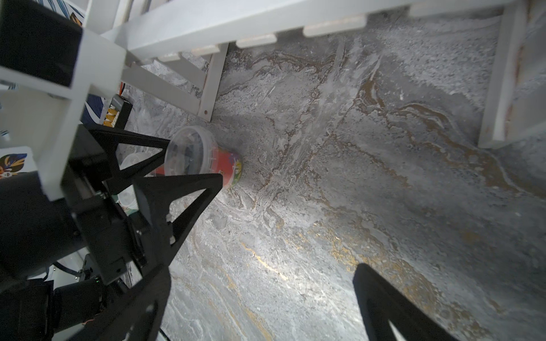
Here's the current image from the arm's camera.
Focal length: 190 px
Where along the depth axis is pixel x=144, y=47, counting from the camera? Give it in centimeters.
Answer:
Approximately 11.2 cm.
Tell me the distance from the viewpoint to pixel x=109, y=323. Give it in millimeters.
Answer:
That's 61 mm.
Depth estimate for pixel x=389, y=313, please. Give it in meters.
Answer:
0.072 m.
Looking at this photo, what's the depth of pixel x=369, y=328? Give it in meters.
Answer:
Around 0.085 m.
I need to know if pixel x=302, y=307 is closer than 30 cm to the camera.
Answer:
Yes.
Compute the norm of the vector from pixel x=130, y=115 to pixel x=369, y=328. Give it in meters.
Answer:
0.497 m or so.
